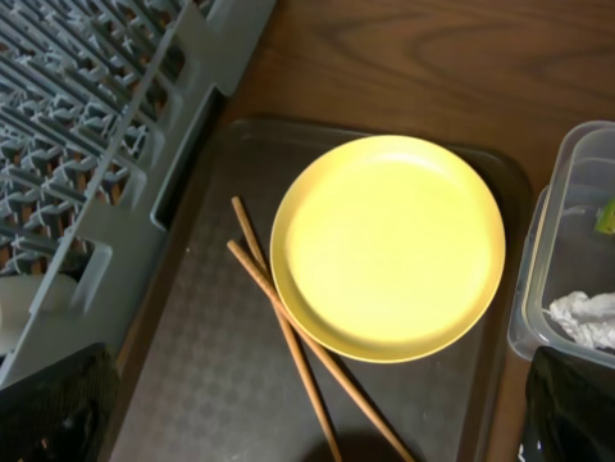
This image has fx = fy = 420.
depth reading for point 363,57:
41.0 centimeters
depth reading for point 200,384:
36.0 centimeters
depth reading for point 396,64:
39.7 centimeters
